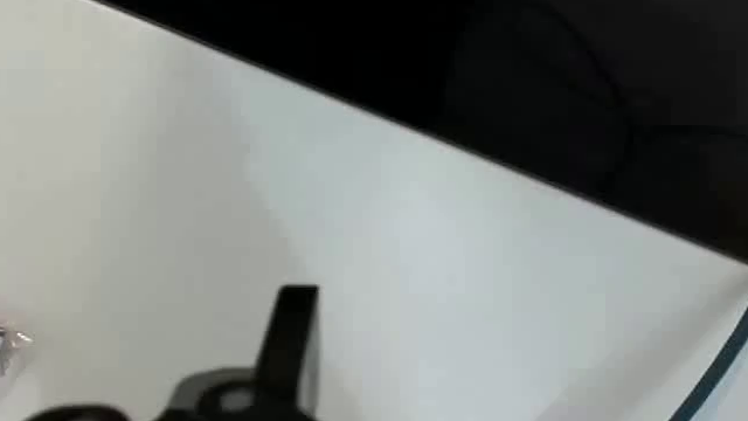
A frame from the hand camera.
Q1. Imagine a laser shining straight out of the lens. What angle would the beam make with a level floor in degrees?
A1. 80°

